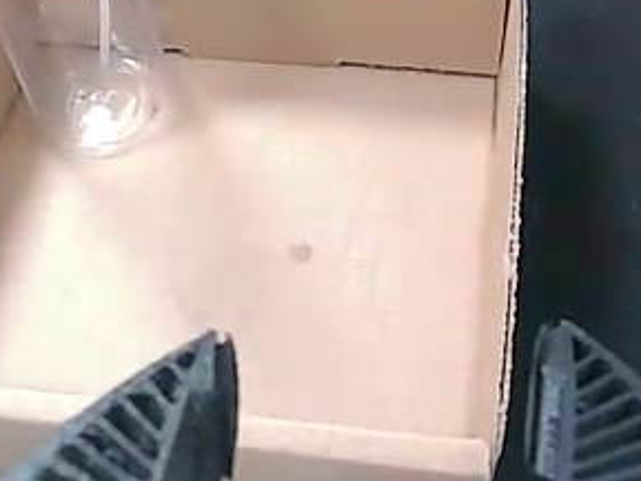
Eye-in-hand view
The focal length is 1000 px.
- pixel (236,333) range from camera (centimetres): 24.7
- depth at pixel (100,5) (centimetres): 24.1
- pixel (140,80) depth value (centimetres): 26.5
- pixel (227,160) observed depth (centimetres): 27.4
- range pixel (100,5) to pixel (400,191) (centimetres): 9.0
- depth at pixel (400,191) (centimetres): 26.6
